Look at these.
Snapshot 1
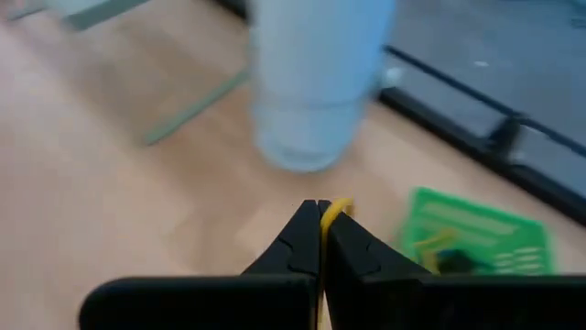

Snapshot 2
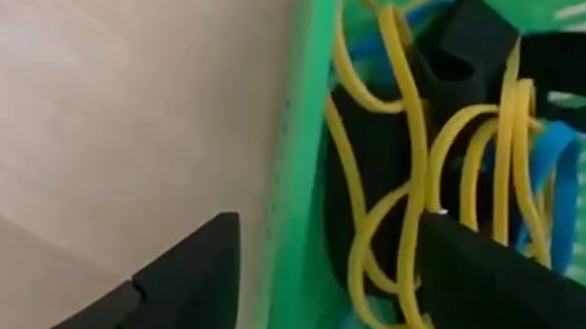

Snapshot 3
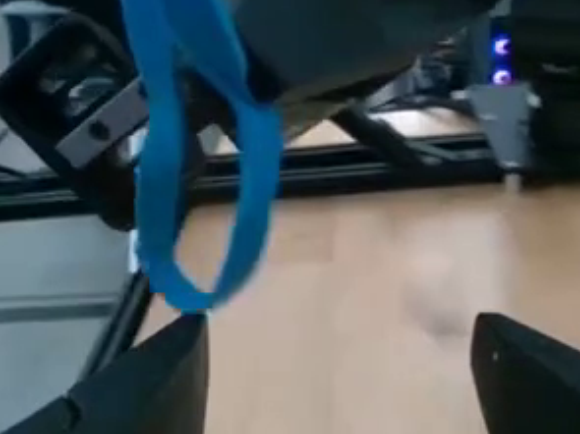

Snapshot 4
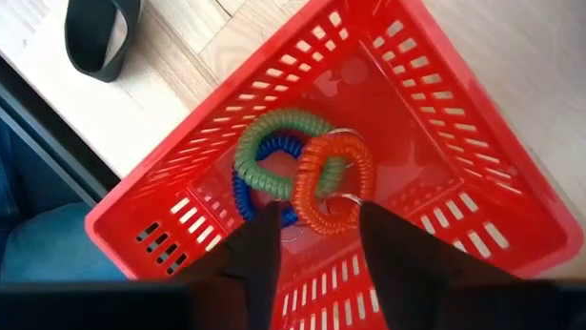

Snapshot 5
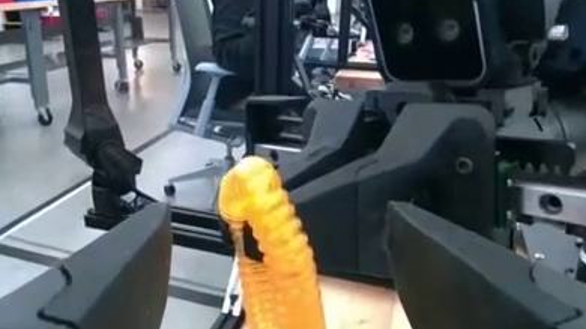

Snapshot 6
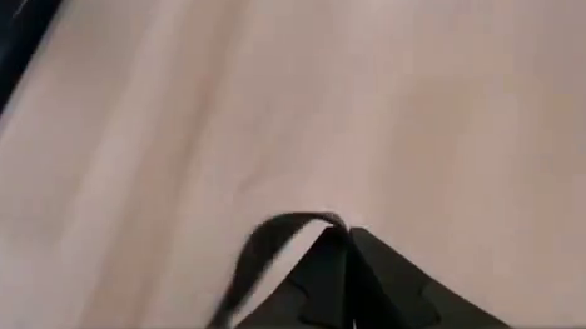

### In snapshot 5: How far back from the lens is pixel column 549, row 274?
About 7.9 cm

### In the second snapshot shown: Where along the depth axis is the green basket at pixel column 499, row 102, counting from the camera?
About 13.7 cm

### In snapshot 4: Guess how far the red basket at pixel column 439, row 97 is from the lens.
About 11.0 cm

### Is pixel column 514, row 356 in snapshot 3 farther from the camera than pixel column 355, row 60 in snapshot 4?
No

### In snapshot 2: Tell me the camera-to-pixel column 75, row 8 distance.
About 13.9 cm

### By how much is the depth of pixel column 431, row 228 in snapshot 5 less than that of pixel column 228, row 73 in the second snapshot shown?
5.6 cm

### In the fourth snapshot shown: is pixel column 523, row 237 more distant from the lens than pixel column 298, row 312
No

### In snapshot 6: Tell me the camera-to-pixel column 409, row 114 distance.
About 22.1 cm

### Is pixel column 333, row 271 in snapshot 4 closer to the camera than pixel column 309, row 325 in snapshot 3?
Yes

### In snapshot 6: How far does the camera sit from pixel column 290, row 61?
About 22.2 cm

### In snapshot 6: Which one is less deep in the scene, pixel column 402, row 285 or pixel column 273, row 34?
Pixel column 402, row 285

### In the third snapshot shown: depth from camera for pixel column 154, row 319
About 48.0 cm

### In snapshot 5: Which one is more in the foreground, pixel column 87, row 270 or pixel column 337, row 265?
Pixel column 87, row 270

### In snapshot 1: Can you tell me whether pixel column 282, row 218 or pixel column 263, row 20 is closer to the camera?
Pixel column 263, row 20

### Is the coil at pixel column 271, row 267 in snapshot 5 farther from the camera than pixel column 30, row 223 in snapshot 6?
No

